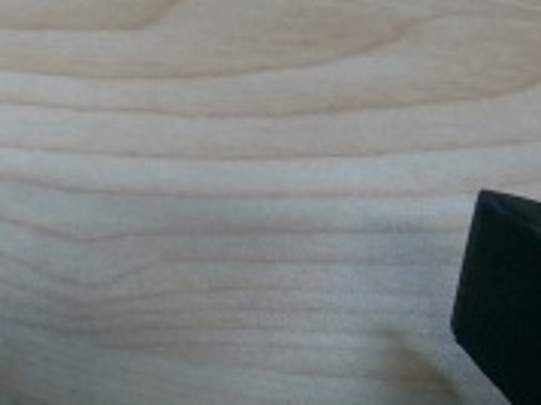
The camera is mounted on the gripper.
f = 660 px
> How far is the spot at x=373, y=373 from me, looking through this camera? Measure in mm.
about 111 mm
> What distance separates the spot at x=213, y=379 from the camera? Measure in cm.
about 10.6 cm
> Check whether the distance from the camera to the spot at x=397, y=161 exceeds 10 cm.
yes
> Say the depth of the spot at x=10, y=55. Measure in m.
about 0.134 m
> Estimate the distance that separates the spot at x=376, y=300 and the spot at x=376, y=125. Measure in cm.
about 3.8 cm
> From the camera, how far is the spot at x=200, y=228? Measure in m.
about 0.120 m
